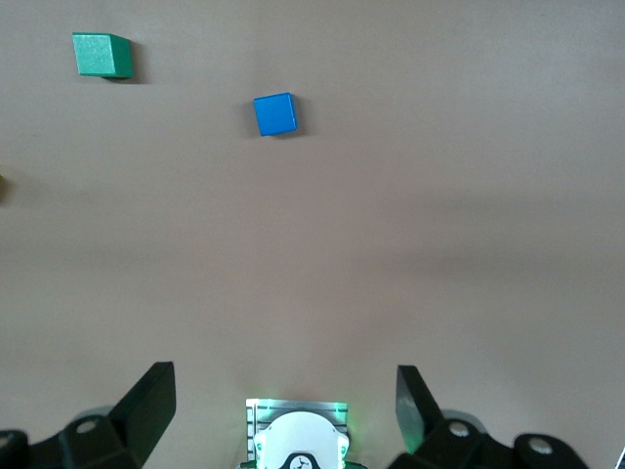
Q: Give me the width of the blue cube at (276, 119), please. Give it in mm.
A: The blue cube at (276, 119) is roughly 50 mm across.
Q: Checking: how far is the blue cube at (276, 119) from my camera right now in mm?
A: The distance between the lens and the blue cube at (276, 119) is 510 mm.
